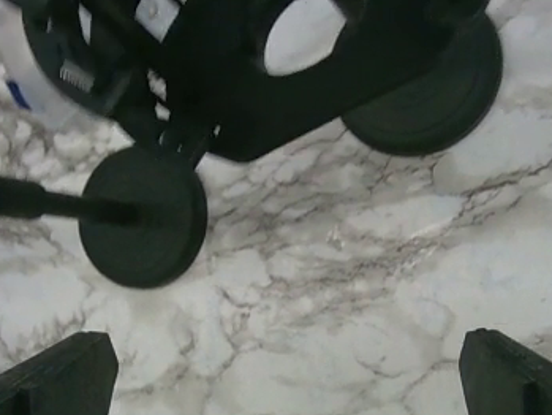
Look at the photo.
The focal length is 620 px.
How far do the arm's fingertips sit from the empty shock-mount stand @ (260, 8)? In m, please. About 0.085 meters.
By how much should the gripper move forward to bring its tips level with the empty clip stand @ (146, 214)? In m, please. About 0.241 meters.
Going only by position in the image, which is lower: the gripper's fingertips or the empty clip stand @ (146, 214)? The gripper's fingertips.
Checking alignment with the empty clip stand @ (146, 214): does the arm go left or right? Left.
